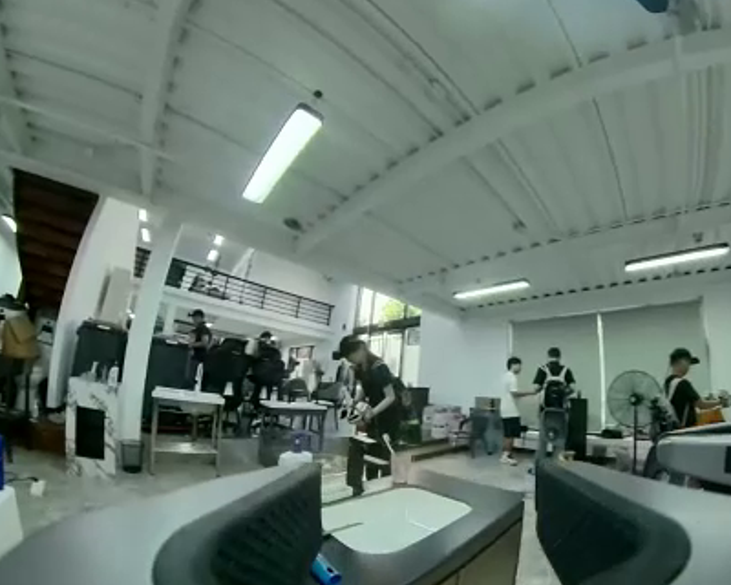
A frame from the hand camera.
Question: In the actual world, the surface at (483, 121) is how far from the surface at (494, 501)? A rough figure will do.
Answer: The real-world distance between the surface at (483, 121) and the surface at (494, 501) is approximately 2.3 metres.

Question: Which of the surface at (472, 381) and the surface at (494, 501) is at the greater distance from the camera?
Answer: For the surface at (472, 381) versus the surface at (494, 501), the deeper object is the surface at (472, 381).

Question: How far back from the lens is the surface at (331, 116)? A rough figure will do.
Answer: The range from the camera to the surface at (331, 116) is 2.1 metres.

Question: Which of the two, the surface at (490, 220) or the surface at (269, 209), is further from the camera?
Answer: Between the surface at (490, 220) and the surface at (269, 209), the object deeper in the scene is the surface at (269, 209).

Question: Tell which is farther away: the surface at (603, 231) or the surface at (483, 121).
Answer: Between the surface at (483, 121) and the surface at (603, 231), the one that lies farther from the camera is the surface at (603, 231).

